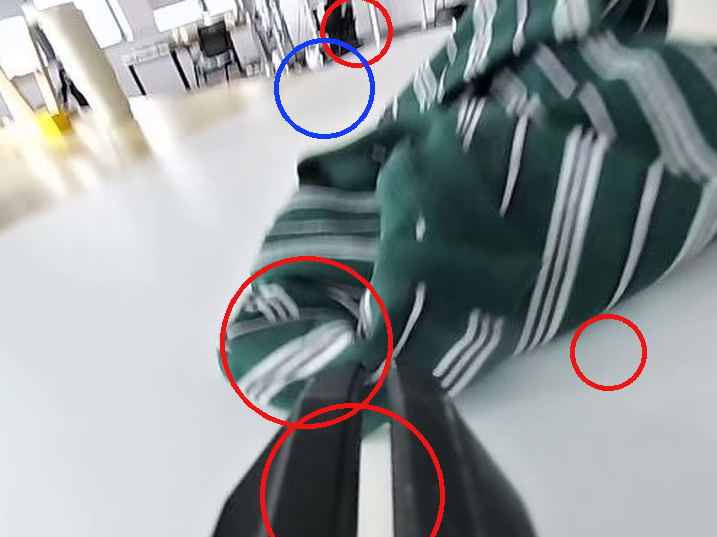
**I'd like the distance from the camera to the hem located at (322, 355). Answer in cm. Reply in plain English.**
12.6 cm or so.

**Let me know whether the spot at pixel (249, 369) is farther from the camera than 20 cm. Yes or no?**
no

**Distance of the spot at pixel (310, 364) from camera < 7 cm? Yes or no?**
no

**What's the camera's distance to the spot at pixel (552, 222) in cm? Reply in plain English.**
Maybe 13.9 cm.

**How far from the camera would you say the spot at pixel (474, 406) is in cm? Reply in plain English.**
It's roughly 13.3 cm from the lens.

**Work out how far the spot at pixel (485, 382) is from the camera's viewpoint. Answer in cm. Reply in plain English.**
It's about 14.0 cm away.

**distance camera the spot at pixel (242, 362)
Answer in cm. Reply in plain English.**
Estimated at 13.2 cm.

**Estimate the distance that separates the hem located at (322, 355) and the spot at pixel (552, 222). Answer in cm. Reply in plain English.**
Straight line: 8.2 cm.

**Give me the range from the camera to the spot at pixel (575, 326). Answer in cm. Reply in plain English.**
About 14.6 cm from the camera.

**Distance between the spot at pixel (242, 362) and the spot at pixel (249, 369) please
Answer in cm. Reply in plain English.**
My estimate is 0.3 cm.

